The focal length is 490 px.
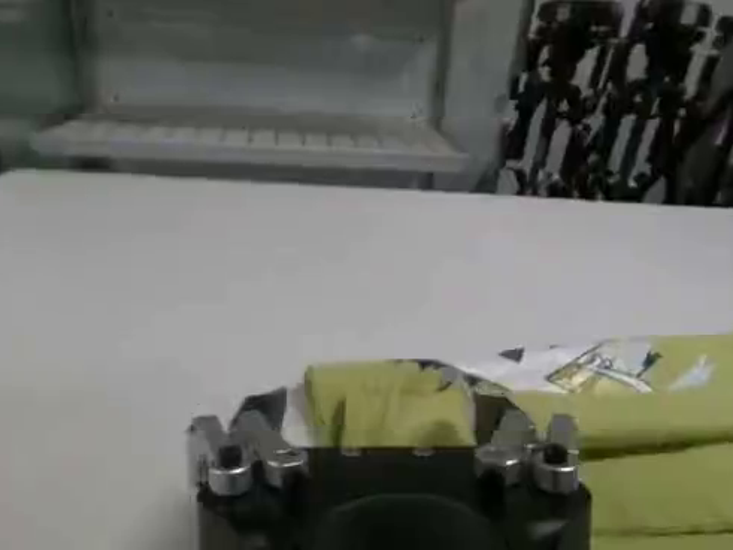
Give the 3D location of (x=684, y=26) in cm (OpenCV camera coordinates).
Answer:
(74.3, -58.1, 118.0)

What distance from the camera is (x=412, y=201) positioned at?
0.59 meters

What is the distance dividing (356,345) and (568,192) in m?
1.02

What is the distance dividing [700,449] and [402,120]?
120.9 centimetres

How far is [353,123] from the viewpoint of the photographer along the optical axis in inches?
50.35

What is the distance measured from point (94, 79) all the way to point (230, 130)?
43.6 centimetres

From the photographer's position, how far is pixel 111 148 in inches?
38.25

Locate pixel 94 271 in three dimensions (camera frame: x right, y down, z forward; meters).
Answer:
(-0.212, -0.003, 0.374)

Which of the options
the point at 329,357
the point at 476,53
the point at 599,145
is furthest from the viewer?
the point at 599,145

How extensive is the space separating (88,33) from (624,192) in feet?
4.71

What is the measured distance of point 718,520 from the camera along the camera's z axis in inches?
8.83

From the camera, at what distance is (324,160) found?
104.1cm

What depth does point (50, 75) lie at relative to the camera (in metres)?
1.06

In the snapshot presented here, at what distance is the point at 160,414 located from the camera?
251mm

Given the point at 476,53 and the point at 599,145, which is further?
the point at 599,145

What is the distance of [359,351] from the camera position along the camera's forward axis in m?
0.32

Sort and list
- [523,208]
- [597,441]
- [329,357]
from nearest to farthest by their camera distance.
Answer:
[597,441]
[329,357]
[523,208]

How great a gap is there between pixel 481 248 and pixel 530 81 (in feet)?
3.12

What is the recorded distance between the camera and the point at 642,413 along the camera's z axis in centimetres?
28.4

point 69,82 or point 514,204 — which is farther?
point 69,82

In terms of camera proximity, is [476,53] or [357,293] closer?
[357,293]

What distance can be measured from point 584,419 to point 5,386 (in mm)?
317

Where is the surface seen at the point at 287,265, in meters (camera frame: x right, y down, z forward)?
(-0.068, -0.008, 0.419)
